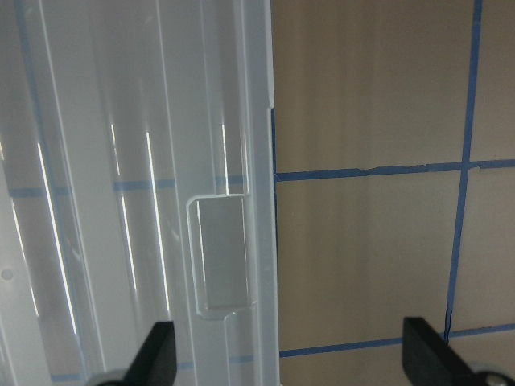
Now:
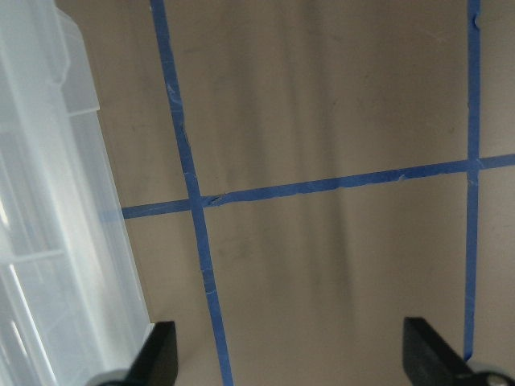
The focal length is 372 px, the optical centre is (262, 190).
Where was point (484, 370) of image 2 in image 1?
on the gripper
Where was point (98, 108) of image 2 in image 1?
out of view
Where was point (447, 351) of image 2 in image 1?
on the gripper
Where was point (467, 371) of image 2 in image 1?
on the gripper
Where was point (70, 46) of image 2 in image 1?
out of view
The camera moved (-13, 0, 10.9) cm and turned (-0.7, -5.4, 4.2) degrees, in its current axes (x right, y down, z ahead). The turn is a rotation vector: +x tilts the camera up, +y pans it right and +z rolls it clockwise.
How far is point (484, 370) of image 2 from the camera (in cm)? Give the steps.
Match in image 1: it moves with the camera, so can't triangulate
Depth by eye ≈ 37.4 cm
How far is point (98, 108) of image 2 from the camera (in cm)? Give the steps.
Match in image 1: out of view, so can't triangulate
Depth by eye ≈ 28.9 cm
